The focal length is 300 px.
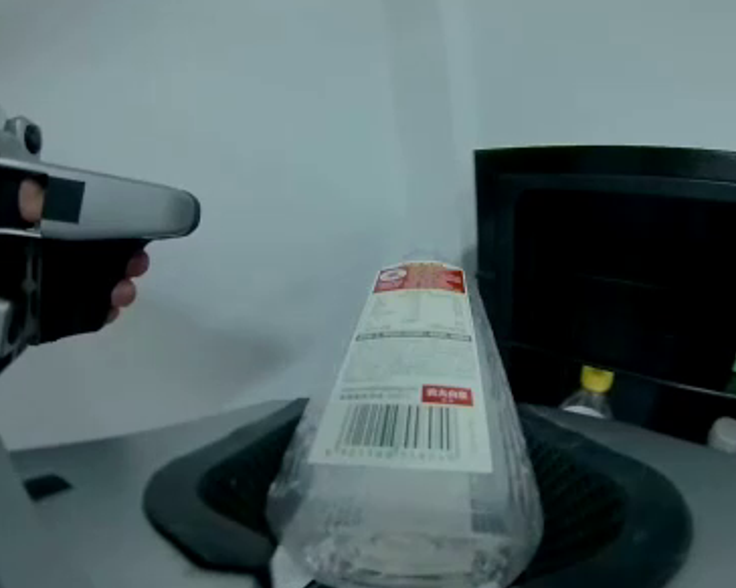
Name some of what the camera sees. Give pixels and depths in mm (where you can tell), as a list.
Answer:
- white cap [726,435]
- fridge [718,300]
- yellow-capped bottle [587,390]: 248 mm

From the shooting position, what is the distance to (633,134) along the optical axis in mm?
332

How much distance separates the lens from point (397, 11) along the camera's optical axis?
18.88 inches

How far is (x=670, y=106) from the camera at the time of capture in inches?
10.76

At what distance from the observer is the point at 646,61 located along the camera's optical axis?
26.9 cm

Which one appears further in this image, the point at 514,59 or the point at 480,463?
the point at 514,59

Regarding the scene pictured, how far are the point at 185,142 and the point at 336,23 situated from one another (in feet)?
1.196

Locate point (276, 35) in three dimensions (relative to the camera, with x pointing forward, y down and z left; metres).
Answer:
(0.398, -0.414, 0.166)

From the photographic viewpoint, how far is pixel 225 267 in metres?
0.450

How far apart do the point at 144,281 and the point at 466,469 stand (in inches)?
17.77

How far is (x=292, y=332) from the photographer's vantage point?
1.813ft

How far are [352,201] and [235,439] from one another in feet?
1.785

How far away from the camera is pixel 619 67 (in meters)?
0.302

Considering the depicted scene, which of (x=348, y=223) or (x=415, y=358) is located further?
(x=348, y=223)

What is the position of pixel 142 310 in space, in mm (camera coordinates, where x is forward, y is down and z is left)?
(382, 27, 308)

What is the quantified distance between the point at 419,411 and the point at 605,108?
55.5 cm

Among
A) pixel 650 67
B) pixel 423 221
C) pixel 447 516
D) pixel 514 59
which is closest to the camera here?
pixel 447 516

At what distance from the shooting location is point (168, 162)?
363mm
